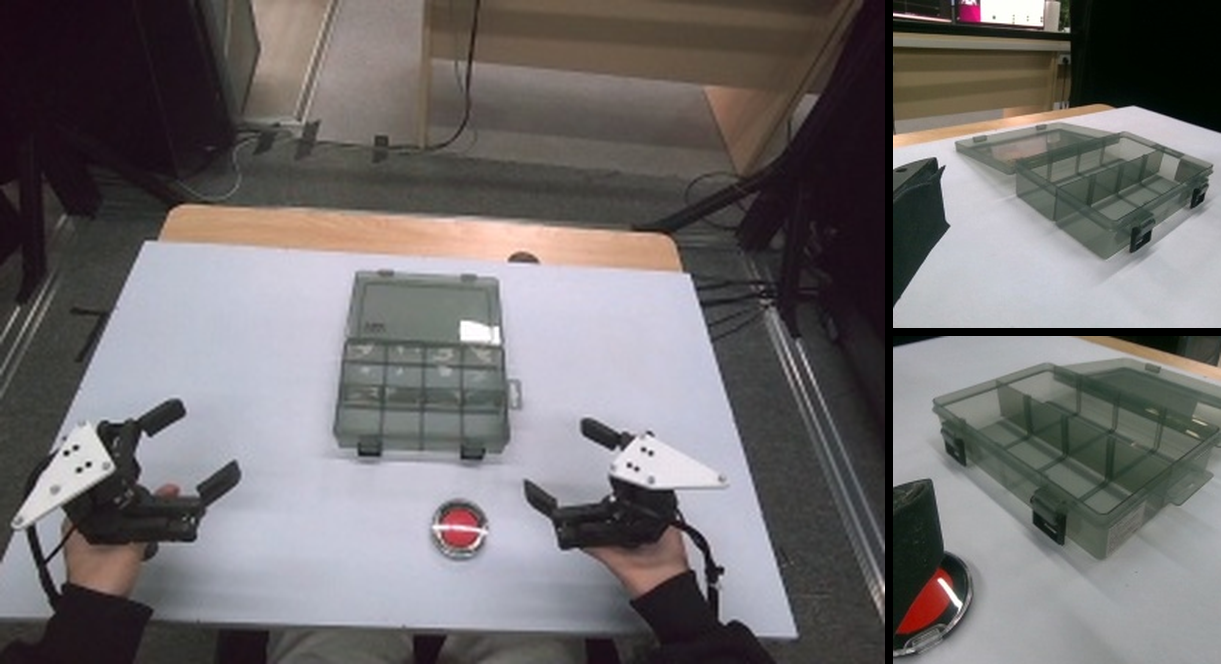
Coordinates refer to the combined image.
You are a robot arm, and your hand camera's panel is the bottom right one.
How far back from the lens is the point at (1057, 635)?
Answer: It's 16.2 centimetres away.
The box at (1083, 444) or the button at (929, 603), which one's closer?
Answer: The button, it seems.
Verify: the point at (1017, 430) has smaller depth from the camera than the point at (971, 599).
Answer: no
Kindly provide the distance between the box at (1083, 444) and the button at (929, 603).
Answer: Around 15.3 centimetres, point to point.
